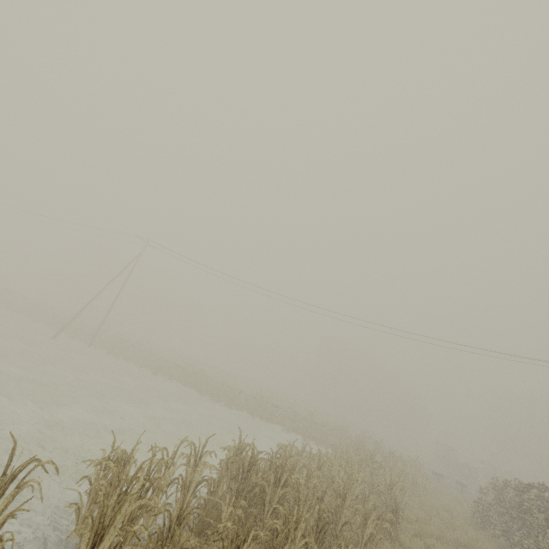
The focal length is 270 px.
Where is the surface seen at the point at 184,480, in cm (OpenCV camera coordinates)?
(-203, 463, 616)

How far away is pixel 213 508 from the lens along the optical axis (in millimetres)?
6266

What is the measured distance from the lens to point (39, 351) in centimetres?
1995

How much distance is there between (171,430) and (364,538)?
10834mm

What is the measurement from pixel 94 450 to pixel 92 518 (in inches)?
257

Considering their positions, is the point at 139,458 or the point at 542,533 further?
the point at 542,533

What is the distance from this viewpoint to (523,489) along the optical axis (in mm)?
12297

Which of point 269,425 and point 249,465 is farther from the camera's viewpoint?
point 269,425

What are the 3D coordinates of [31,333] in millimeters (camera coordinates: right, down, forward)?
(-22356, 5402, 25234)

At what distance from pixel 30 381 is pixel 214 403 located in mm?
14344

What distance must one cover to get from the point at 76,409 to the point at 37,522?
27.5 ft

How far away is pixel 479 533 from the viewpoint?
1363 cm

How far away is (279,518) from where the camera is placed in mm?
7031

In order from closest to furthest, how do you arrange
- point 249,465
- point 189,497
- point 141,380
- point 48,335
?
point 189,497, point 249,465, point 141,380, point 48,335

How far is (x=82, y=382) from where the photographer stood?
16.9 meters

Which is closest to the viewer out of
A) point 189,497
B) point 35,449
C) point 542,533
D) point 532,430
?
point 189,497

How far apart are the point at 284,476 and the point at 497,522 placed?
14.2 metres

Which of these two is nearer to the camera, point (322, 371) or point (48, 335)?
point (48, 335)

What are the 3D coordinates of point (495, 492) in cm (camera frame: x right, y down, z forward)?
(1240, 1225, 1541)

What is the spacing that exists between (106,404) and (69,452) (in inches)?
267
